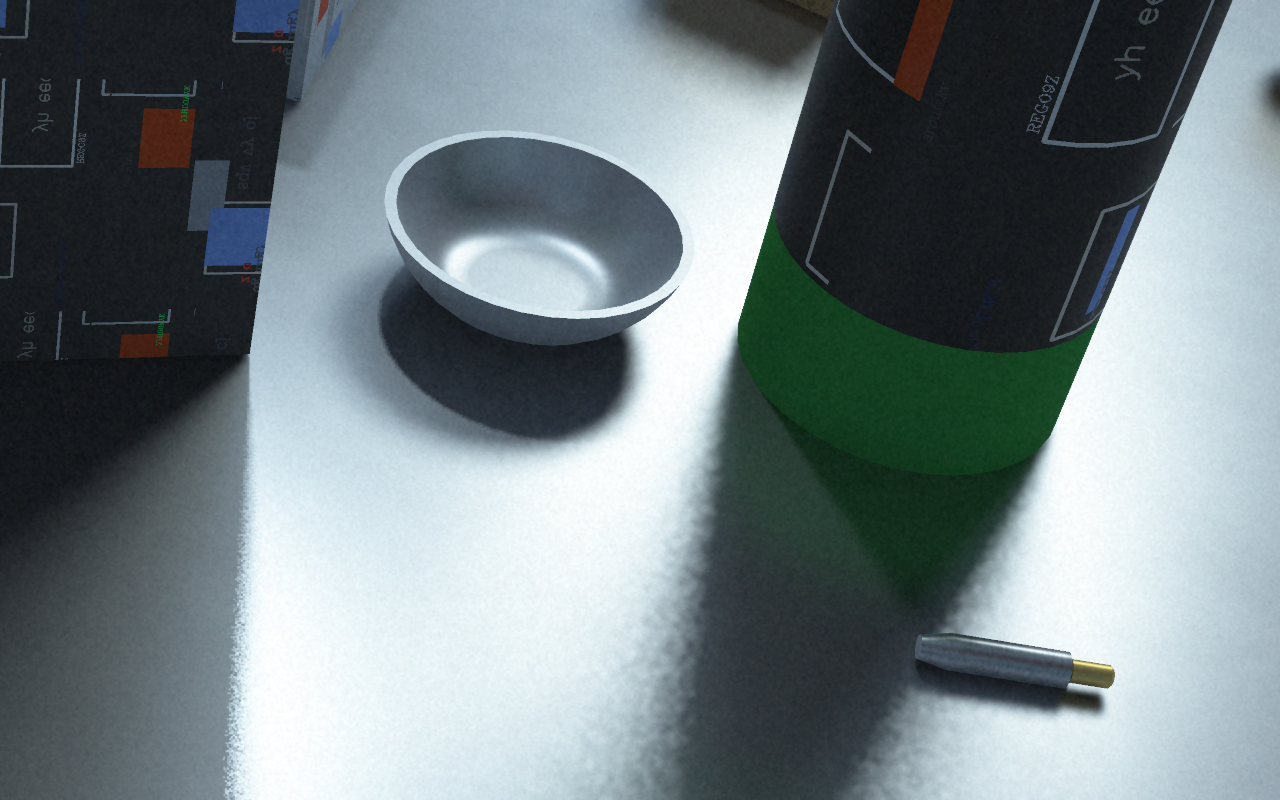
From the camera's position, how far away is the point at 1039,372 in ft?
1.952

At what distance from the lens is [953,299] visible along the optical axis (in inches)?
22.55

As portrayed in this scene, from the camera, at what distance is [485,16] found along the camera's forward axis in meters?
0.733

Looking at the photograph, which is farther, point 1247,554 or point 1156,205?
point 1156,205

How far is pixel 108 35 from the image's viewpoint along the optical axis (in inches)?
20.33

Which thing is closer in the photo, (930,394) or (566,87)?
(930,394)

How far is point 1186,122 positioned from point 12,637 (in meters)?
0.432

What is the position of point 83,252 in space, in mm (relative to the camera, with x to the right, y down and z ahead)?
(-127, -34, 551)

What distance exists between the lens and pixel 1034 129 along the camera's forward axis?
543 mm

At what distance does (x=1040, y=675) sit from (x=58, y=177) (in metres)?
0.247

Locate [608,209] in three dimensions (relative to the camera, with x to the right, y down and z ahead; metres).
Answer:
(-0.008, -0.051, 0.643)

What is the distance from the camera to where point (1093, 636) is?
57.3 centimetres

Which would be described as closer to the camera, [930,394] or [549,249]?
[930,394]

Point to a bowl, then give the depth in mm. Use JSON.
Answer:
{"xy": [537, 235], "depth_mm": 643}

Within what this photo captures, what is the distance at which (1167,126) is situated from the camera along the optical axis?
56.0 cm

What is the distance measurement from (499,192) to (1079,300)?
0.518ft

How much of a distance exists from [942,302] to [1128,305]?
13.0cm

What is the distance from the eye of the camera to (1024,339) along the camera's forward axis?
1.914ft
